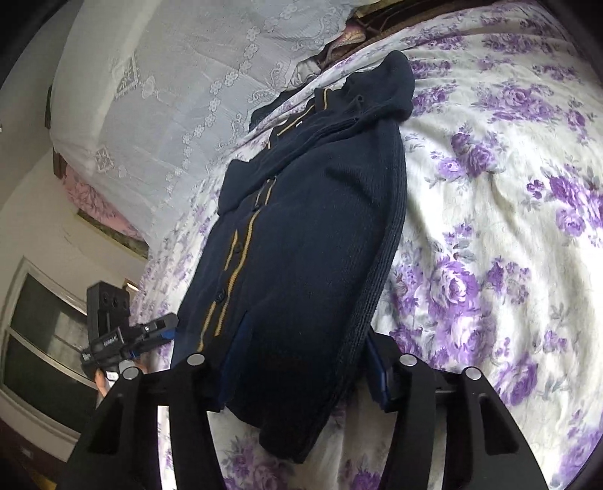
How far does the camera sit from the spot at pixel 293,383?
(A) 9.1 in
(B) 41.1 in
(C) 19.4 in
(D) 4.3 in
D

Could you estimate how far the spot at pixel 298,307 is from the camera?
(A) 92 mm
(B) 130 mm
B

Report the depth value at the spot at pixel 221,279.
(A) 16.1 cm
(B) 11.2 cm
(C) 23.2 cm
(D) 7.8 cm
C

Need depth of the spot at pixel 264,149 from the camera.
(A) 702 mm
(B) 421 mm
B

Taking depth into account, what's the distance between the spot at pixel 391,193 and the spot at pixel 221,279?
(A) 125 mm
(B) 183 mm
B

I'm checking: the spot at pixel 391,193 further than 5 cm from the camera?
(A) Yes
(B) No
A

